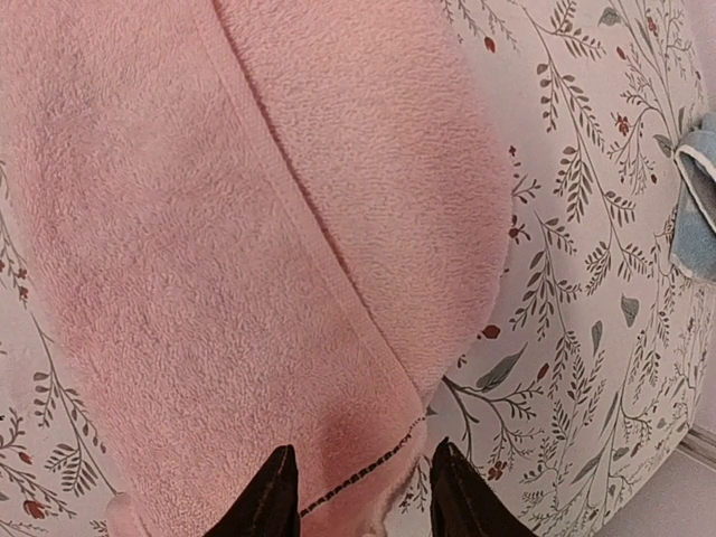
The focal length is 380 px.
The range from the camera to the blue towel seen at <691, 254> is 21.7 centimetres.
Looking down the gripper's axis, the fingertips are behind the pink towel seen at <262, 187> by 5.6 centimetres.
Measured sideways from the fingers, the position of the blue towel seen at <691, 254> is 25.6 centimetres right.
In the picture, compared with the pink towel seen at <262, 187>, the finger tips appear lower.
